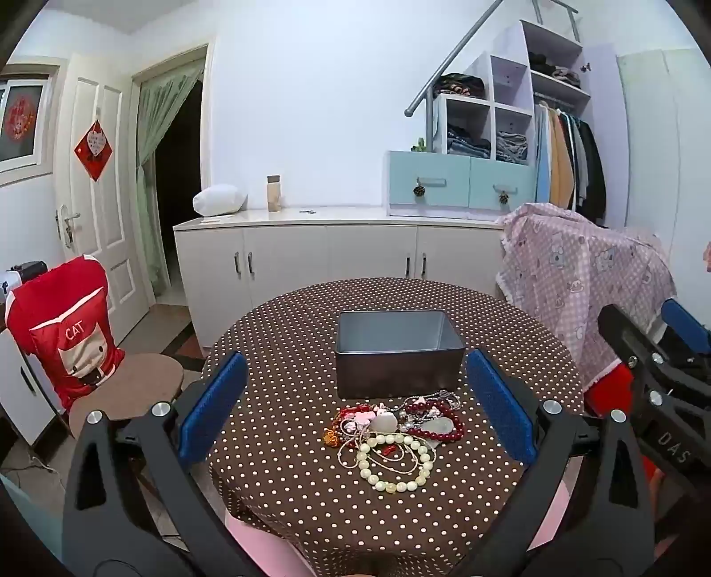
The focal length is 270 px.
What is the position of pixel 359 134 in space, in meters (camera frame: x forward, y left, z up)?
(1.387, -0.009, 0.778)

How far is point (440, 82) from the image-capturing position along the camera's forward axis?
101.9cm

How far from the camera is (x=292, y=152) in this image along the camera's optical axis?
1.432m

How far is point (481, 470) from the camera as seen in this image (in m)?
0.189

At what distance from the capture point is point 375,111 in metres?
1.337

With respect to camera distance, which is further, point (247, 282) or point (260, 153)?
point (260, 153)

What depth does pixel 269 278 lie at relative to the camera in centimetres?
118.5

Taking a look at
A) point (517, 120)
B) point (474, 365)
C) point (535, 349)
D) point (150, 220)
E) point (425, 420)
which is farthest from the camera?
point (150, 220)

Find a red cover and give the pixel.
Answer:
(67, 328)

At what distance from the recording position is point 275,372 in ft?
1.094

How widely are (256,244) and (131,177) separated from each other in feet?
5.069

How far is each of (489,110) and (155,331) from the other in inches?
95.73

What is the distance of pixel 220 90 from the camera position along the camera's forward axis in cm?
128.9

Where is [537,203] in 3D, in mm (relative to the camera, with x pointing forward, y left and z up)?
(1021, -815, 319)

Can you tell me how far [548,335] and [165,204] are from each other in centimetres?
271.3

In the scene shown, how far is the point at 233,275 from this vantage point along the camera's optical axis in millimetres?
1186

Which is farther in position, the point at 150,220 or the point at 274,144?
the point at 150,220

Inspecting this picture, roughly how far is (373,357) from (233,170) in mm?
1594
